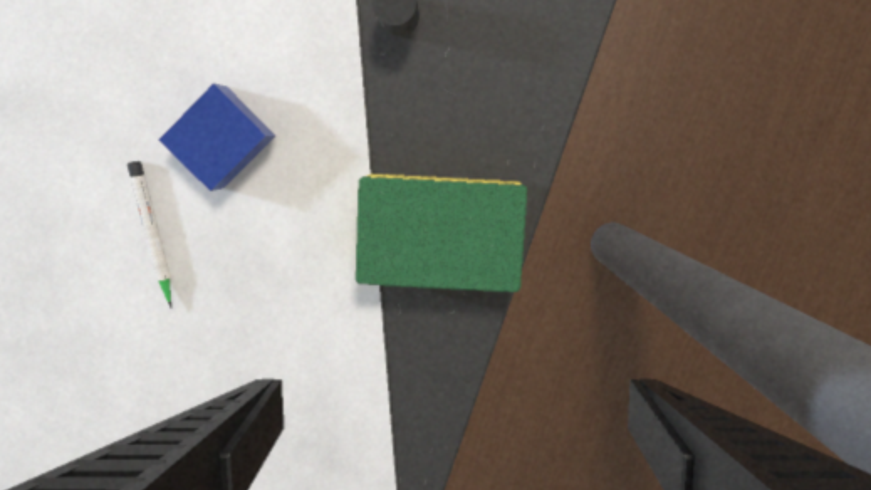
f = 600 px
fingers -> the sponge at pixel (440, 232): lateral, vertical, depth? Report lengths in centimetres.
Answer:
0.8 cm left, 0.8 cm up and 18.8 cm forward.
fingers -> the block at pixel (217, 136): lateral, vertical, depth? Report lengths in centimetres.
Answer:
12.9 cm left, 5.8 cm up and 19.8 cm forward.
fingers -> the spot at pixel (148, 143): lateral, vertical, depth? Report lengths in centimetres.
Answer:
17.7 cm left, 5.4 cm up and 21.8 cm forward.
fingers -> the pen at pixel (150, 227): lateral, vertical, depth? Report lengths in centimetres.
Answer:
17.6 cm left, 0.7 cm up and 21.0 cm forward.
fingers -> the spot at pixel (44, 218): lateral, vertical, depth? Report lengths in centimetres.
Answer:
24.1 cm left, 1.1 cm up and 21.7 cm forward.
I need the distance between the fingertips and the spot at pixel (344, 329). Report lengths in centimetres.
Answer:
23.4 cm.
